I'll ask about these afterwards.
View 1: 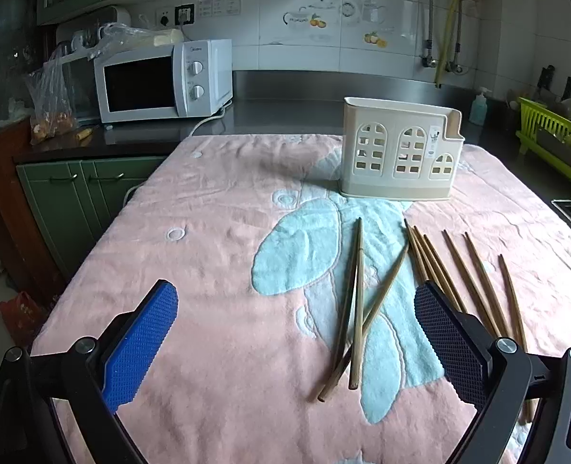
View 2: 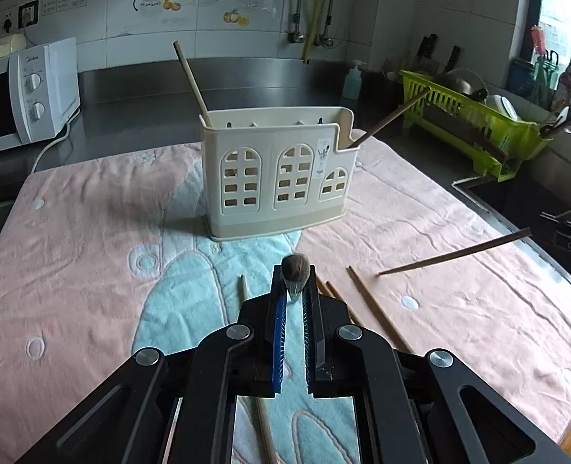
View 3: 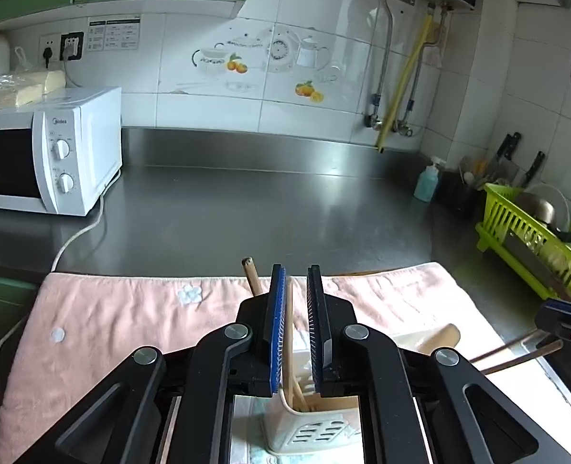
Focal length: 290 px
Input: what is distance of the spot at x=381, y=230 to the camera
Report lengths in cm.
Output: 74.1
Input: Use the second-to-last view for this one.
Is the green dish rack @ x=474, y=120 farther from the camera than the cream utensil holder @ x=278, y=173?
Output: Yes.
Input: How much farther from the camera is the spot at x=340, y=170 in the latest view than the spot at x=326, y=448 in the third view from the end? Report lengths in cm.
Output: 86.1
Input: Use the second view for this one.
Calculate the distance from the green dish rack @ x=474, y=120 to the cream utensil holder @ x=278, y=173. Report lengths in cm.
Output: 62.1
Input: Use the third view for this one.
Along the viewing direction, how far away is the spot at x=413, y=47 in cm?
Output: 78.8
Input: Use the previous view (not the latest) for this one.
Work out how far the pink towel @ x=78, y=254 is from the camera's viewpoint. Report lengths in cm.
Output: 30.1
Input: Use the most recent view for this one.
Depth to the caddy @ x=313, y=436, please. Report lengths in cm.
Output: 22.6
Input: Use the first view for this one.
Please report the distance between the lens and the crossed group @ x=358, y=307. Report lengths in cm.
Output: 26.6
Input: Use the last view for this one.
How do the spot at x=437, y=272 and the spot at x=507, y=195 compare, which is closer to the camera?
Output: spot at x=437, y=272
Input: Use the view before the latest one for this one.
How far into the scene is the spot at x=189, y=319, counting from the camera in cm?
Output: 26.9
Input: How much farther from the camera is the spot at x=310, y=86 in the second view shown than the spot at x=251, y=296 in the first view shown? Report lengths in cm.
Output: 85.0
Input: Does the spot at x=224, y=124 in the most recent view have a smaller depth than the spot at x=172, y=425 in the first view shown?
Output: No.
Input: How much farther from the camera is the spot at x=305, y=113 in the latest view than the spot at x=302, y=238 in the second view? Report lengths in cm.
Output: 53.2
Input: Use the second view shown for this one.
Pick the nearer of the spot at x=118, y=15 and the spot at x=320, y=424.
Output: spot at x=320, y=424
